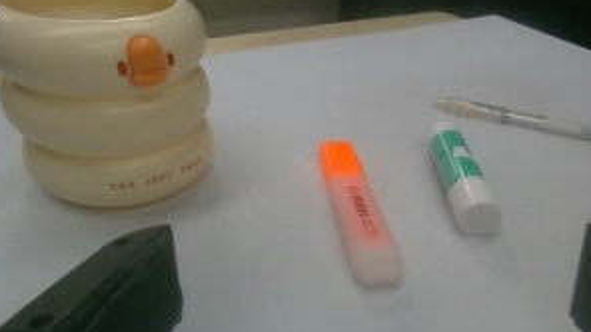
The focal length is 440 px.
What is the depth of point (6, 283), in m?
0.199
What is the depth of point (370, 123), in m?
0.350
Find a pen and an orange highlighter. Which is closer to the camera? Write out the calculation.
Pen: at (462, 109), depth ≈ 37.5 cm
Orange highlighter: at (366, 237), depth ≈ 22.7 cm
Compare the depths: 22.7 < 37.5
Answer: orange highlighter
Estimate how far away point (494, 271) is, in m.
0.236
